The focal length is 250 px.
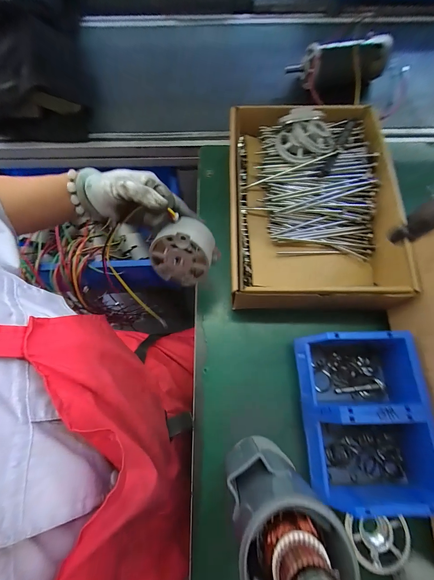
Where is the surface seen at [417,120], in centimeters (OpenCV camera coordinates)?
(48.4, -40.7, 61.2)

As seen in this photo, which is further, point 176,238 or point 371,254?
point 371,254

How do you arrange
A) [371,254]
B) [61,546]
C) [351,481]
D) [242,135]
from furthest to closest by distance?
1. [242,135]
2. [371,254]
3. [351,481]
4. [61,546]

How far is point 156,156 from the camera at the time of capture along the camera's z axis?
0.59 m

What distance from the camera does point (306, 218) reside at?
442 millimetres

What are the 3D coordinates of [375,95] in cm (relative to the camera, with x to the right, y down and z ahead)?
(39.9, -48.8, 63.9)

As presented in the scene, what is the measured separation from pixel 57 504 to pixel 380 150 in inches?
23.87

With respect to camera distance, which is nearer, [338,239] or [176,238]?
[176,238]

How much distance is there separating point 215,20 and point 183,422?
103.5cm

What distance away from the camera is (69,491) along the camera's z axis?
0.18m

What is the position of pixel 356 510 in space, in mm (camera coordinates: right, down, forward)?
(163, 257, 296)

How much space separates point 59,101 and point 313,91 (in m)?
0.60

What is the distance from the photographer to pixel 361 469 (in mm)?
368

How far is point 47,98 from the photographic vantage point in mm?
553

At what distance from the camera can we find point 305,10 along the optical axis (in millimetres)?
833

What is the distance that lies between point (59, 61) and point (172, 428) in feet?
2.97

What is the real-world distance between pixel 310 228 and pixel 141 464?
412 millimetres

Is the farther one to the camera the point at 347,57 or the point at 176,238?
the point at 347,57

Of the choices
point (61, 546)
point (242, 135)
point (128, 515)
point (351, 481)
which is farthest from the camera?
point (242, 135)

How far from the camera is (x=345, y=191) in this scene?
442 mm

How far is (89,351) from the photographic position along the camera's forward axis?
0.24 meters

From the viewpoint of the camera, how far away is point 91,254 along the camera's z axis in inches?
23.87

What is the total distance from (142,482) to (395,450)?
36.5 cm
